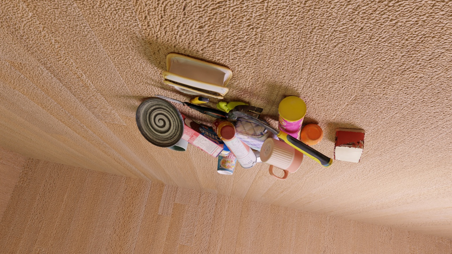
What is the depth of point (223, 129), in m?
0.972
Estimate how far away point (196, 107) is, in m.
0.978
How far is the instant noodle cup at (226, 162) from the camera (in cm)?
144.9
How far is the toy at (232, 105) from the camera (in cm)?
95.8
